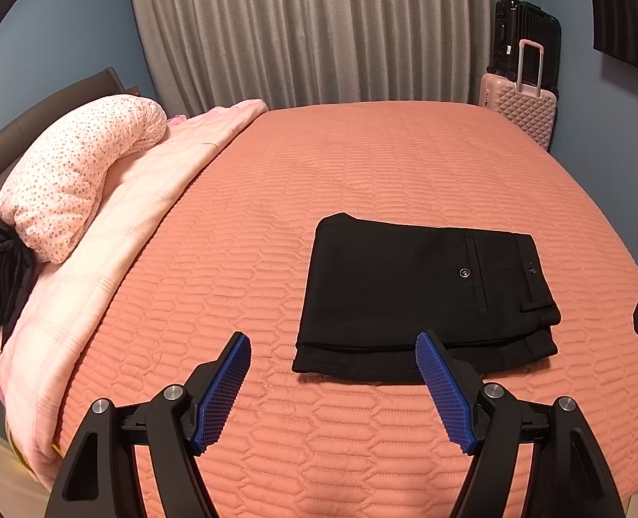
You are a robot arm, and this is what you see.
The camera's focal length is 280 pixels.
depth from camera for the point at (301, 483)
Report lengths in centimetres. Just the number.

20.6

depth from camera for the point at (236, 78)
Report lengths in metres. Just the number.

1.432

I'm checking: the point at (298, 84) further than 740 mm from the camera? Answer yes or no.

yes

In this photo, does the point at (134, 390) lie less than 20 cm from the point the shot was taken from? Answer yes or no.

no

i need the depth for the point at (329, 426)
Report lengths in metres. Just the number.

0.248

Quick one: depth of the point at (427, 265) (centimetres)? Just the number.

35.1

